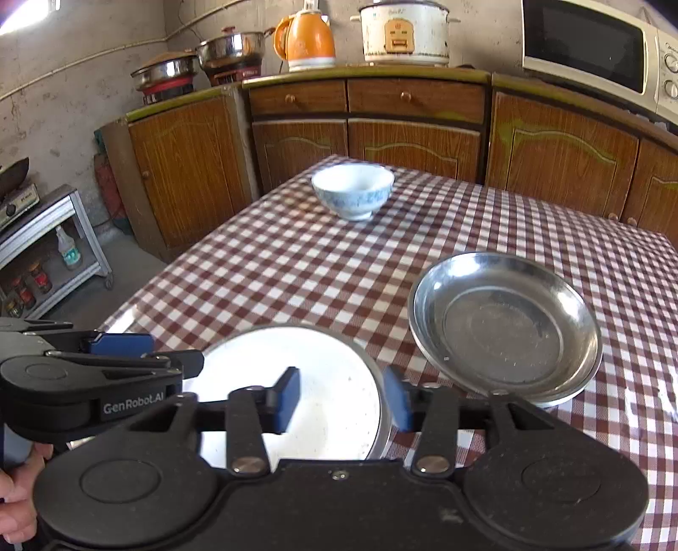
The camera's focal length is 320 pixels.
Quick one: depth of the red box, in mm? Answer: not visible
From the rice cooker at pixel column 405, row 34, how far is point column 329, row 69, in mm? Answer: 242
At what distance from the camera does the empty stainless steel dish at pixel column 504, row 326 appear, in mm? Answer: 303
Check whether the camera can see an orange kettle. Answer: yes
